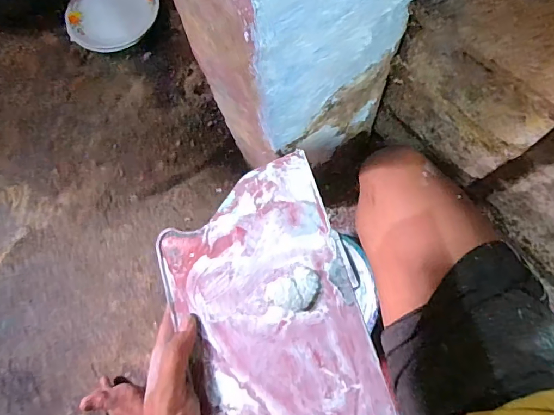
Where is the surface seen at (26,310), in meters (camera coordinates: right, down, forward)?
(-0.441, 0.176, 0.778)

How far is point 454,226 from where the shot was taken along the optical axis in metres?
0.478

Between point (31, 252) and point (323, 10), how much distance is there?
76.3cm

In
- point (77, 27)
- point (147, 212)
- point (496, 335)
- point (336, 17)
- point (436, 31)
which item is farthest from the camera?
point (77, 27)

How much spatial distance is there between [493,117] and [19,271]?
0.823 metres

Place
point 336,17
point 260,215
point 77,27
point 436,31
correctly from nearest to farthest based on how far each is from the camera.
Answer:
point 336,17
point 260,215
point 436,31
point 77,27

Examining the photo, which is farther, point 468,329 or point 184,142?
point 184,142

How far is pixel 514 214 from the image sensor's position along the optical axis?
2.077 ft

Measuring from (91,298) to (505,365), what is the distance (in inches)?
25.42

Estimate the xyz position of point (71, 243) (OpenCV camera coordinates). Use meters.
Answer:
(-0.381, 0.063, 0.801)

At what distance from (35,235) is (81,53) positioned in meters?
0.418

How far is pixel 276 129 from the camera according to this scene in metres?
0.434

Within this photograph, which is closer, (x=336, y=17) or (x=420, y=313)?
(x=336, y=17)

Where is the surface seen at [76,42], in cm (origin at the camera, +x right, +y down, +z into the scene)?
(-45.5, -37.6, 92.5)

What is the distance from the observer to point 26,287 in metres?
0.789

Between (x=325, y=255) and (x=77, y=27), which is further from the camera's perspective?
(x=77, y=27)

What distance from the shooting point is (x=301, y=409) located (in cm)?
30.3

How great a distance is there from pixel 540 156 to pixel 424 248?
17.4 cm

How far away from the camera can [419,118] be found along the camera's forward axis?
535 mm

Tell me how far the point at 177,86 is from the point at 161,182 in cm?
23.7

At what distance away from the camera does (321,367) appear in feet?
0.984

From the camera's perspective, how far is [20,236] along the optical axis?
32.74 inches

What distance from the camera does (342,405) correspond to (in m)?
0.294
